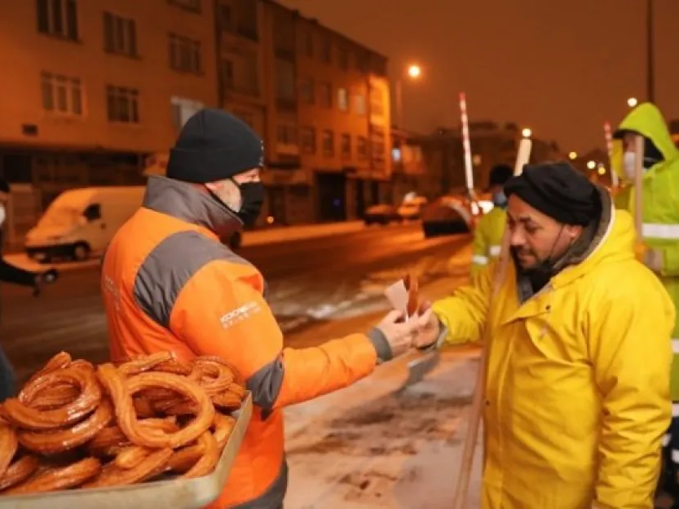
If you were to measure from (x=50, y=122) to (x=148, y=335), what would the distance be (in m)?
28.6

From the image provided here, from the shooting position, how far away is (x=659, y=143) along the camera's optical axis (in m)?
4.28

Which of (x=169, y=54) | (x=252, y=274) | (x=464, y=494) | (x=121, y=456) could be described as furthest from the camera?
(x=169, y=54)

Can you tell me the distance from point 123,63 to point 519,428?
3238 centimetres

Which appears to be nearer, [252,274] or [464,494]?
[252,274]

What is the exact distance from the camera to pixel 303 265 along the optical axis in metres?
19.2

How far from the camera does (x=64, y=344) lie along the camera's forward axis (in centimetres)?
953

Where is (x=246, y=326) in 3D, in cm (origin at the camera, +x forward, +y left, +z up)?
(202, 26, -21)

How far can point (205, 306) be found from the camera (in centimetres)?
202

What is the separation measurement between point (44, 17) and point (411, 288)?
29463 millimetres

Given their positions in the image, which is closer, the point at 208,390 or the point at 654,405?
the point at 208,390

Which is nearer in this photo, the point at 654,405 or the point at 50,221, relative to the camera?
the point at 654,405

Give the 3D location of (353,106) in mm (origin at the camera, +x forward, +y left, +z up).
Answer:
(57734, -1147, 12122)

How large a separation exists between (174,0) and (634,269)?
36.4 m

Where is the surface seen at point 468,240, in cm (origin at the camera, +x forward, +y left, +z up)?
(2528, -465, 50)

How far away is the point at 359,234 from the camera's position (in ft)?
107

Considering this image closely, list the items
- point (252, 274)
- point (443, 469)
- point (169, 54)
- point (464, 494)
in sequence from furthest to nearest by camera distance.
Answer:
1. point (169, 54)
2. point (443, 469)
3. point (464, 494)
4. point (252, 274)

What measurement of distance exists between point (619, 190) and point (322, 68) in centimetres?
4984

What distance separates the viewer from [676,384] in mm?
3789

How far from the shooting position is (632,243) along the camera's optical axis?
252cm

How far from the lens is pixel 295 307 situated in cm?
1205

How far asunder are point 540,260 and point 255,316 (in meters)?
1.14

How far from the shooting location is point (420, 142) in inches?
2957
